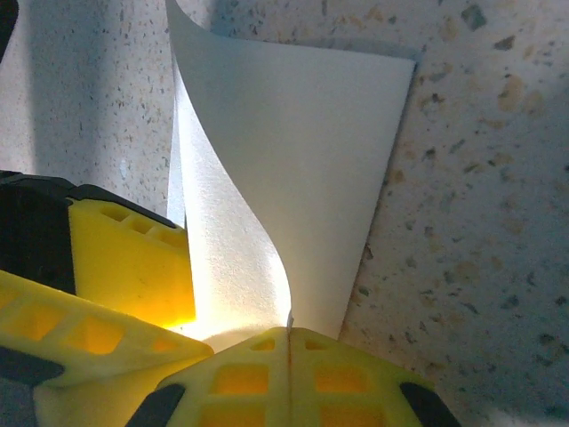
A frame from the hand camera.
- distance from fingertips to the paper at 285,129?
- 5.8 cm
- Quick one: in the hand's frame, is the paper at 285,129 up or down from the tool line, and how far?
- 5.2 cm up
